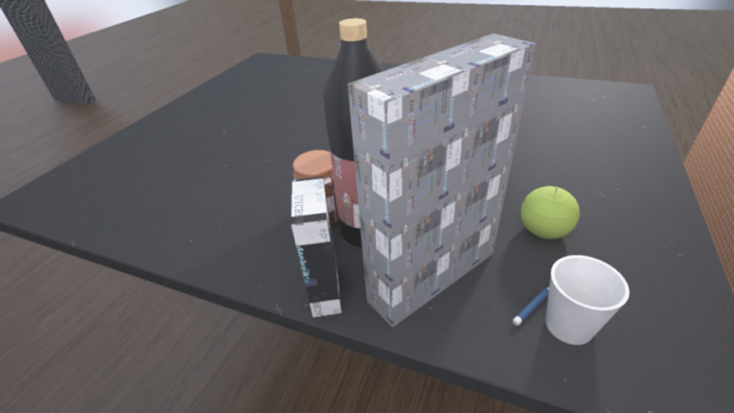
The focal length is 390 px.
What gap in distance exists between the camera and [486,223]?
0.514 meters

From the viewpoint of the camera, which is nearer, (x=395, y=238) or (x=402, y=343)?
(x=395, y=238)

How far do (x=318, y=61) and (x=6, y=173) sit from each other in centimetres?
195.6

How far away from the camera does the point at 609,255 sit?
56.3cm

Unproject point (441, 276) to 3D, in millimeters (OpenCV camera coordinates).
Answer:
(95, 90, 506)

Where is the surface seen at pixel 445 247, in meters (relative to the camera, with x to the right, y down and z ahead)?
(0.094, 0.050, 0.476)

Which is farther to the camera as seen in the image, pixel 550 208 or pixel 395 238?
pixel 550 208

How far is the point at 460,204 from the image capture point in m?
0.449

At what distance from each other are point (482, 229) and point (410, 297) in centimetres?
13.2

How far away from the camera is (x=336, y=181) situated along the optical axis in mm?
551

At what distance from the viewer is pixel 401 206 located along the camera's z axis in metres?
0.380

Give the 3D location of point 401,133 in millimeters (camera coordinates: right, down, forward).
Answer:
(29, -61, 331)

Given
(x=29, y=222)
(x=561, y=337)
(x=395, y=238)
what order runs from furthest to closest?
(x=29, y=222)
(x=561, y=337)
(x=395, y=238)

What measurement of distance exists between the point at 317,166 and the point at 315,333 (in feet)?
0.780

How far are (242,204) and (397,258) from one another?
1.268 ft

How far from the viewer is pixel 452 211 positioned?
1.459 ft

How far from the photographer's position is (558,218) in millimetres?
548

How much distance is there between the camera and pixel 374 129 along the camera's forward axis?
1.092 ft

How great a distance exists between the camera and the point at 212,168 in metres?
0.804

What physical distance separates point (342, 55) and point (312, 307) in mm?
307

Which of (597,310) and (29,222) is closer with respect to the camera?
(597,310)

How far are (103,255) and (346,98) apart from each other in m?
0.470

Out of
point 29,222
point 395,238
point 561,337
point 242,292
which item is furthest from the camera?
point 29,222
